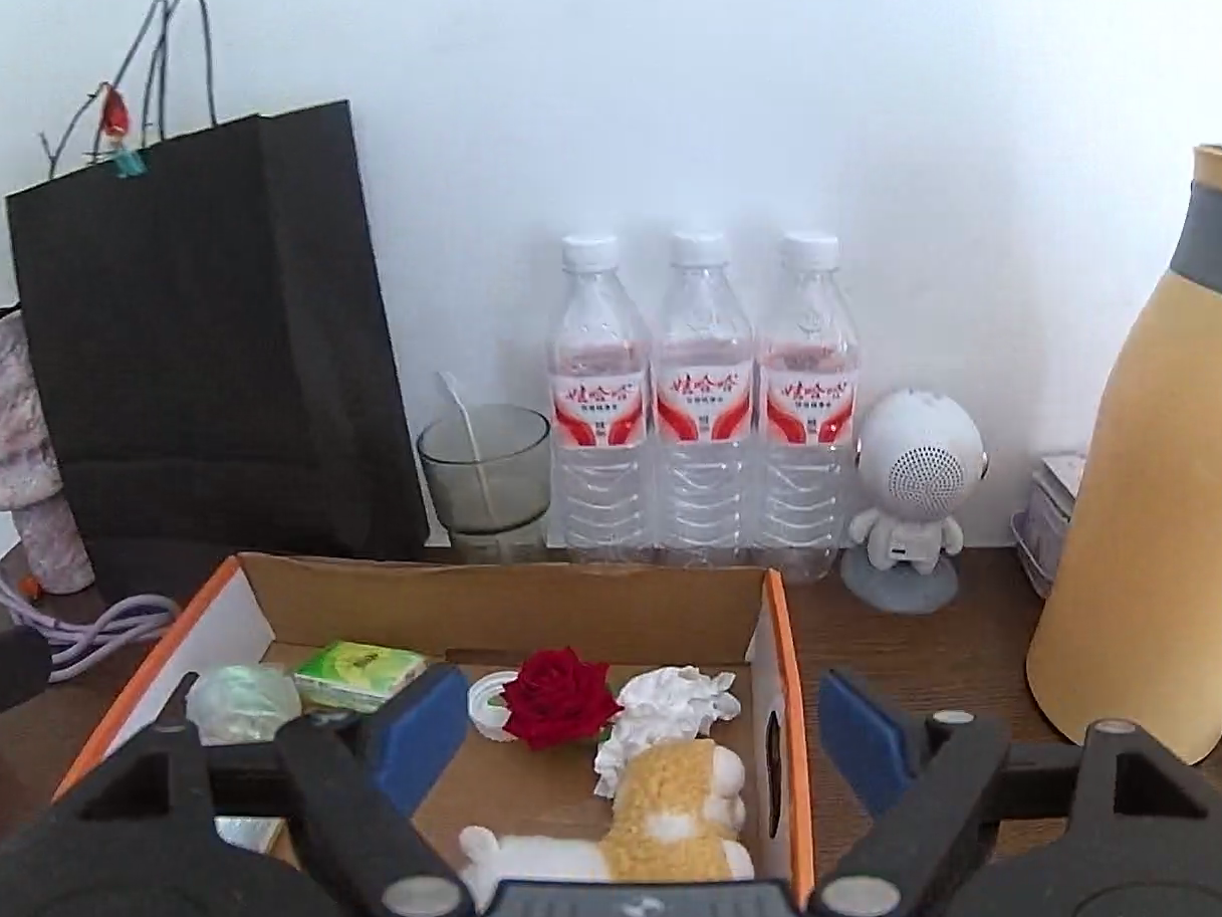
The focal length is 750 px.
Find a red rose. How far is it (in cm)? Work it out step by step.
Position in the image: (555, 699)
Edge pixels: (506, 707), (606, 684)
Size in pixels = sqrt((606 - 506)^2 + (707 - 684)^2) = 103 px
True size ≈ 5.3 cm
Depth = focal length * true size / size in pixels = 750 * 5.3 / 103 = 38.6 cm
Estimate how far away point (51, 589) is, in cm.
48.9
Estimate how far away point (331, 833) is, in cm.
6.4
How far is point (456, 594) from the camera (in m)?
0.41
